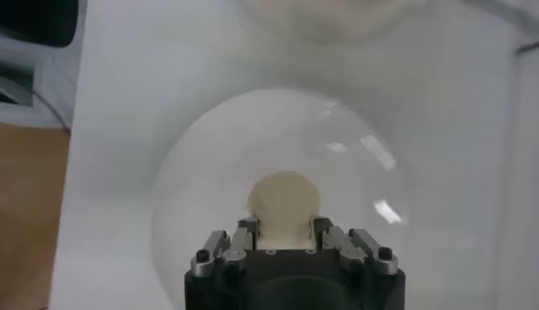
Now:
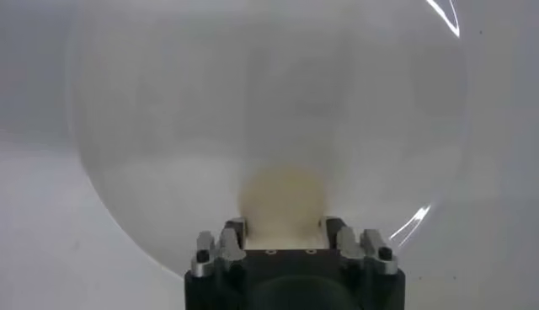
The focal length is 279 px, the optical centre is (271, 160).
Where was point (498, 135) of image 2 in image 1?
[429, 245]
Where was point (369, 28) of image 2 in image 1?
[340, 173]
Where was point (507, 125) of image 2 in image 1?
[436, 238]
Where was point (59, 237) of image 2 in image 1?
[121, 298]
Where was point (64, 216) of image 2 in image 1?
[127, 284]
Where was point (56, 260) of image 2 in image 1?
out of view
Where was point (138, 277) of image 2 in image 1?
out of view
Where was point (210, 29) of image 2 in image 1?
[239, 171]
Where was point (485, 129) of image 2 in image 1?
[420, 241]
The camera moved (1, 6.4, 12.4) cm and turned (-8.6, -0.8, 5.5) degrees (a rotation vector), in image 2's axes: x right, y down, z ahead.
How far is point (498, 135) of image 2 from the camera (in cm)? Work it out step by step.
Same point in image 1: (429, 245)
Lens distortion: small
With the camera's turn undone = (429, 245) rotated by (8.6, 0.8, -5.5) degrees = (435, 186)
Disparity in x = 435 - 498 = -63 px
Pixels from centre = 435 - 271 = 164 px
Depth = (focal length * move right - pixels from centre * move ahead) / disparity = (279 * 1 - 164 * 12.4) / (-63) = (279 - 2033.6) / (-63) = -1754.6 / (-63) = 27.9 cm
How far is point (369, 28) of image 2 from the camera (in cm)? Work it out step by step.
Same point in image 1: (340, 173)
Lens distortion: small
With the camera's turn undone = (340, 173) rotated by (8.6, 0.8, -5.5) degrees = (343, 124)
Disparity in y = 124 - 28 = 96 px
Pixels from centre = 124 - 160 = -36 px
Depth = (focal length * move down - pixels from centre * move ahead) / disparity = (279 * 6.4 - (-36) * 12.4) / 96 = (1785.6 - (-446.4)) / 96 = 2232 / 96 = 23.2 cm
